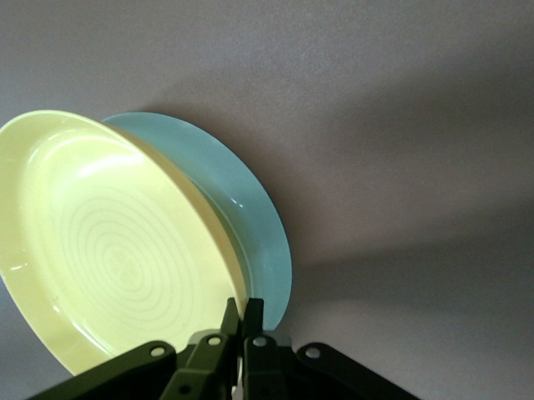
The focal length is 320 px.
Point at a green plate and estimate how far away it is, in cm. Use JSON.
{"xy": [243, 191], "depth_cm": 17.8}
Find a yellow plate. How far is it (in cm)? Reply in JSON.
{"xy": [108, 251], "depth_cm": 18.6}
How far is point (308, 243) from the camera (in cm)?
17.8
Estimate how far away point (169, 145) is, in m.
0.183
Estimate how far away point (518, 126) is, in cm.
12.6
